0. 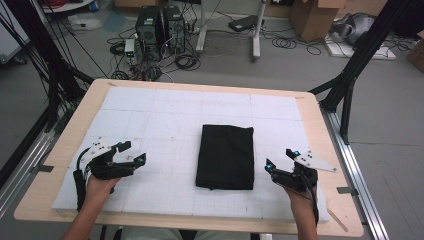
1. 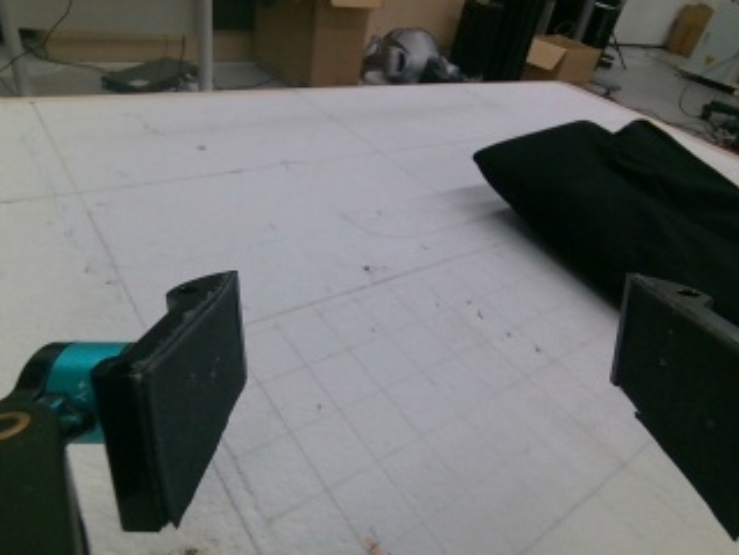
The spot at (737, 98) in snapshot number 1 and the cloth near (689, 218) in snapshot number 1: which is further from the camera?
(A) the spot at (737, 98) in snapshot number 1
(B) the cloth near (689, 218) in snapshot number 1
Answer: A
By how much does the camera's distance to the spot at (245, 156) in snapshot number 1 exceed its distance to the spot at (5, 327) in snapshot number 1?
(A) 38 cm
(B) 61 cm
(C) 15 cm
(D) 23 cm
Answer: C
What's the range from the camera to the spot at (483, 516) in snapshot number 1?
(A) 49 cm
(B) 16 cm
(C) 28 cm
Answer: B
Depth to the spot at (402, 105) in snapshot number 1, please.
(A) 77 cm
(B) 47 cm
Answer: B
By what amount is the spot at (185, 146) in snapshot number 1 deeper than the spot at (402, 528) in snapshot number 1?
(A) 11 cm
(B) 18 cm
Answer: B
